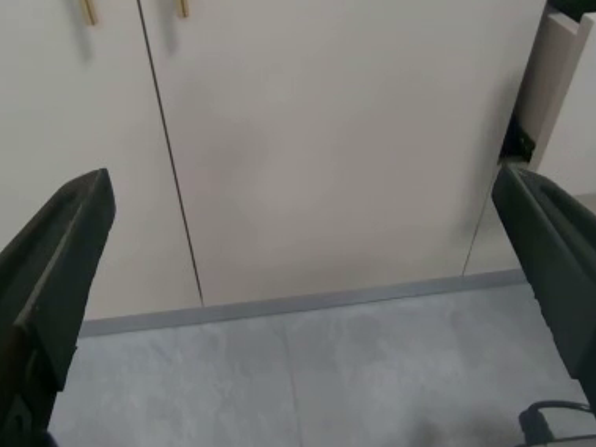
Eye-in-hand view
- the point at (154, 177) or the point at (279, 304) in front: point at (154, 177)
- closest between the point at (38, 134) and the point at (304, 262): point at (38, 134)
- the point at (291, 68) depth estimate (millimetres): 533
